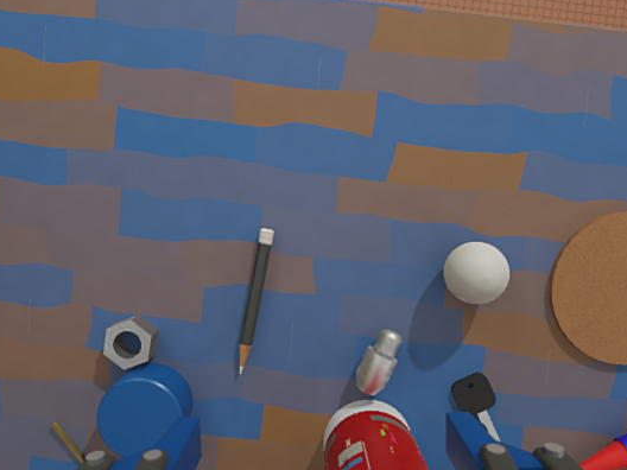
Estimate the camera's range to the coaster located at (624, 287). (Unit: cm) Digits only.
=> 27.8
Ranking the key located at (475, 399) and the bottle located at (379, 467) by distance from the camera, which comes out farther?
=> key
At what distance from the camera does the pencil located at (255, 293) appear? (Unit: cm) Digits only.
=> 27.2
What distance is there between the pencil located at (255, 293) and the key located at (475, 399)? (Unit: cm) Digits only.
=> 14.8
